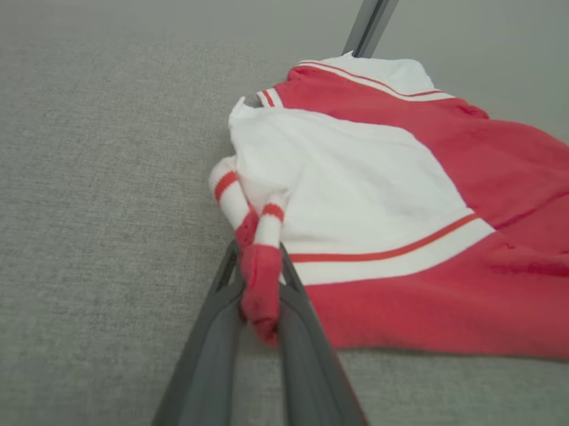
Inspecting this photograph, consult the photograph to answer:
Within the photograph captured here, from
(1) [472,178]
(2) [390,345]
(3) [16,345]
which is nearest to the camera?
(3) [16,345]

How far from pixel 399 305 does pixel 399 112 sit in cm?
17.0

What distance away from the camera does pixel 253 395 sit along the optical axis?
0.10 m

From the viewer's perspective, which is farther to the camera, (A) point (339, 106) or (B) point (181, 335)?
(A) point (339, 106)

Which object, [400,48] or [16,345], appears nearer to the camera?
[16,345]

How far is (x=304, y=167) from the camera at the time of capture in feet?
0.48

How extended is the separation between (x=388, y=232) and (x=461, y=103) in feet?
0.65

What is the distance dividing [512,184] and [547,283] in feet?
0.27

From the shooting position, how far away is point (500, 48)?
662mm

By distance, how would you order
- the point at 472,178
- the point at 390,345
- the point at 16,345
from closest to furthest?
the point at 16,345 < the point at 390,345 < the point at 472,178

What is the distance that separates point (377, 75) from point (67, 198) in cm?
27.8

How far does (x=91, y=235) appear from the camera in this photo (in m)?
0.12

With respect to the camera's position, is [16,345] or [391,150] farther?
[391,150]

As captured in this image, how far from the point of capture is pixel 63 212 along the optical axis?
0.13 metres

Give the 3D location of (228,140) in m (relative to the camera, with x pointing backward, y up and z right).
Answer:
(-0.184, 0.046, -0.035)

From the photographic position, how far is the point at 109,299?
0.358ft

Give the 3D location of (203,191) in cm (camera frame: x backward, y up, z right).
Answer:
(-15.3, 1.2, -4.3)

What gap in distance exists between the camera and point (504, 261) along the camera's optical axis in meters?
0.16

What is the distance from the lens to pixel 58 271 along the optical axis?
110mm

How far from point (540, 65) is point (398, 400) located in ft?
2.95

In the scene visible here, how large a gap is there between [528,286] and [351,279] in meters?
0.11

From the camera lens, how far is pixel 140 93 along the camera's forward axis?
0.638 feet

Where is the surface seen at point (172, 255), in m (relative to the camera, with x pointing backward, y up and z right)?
(-0.127, -0.019, -0.050)
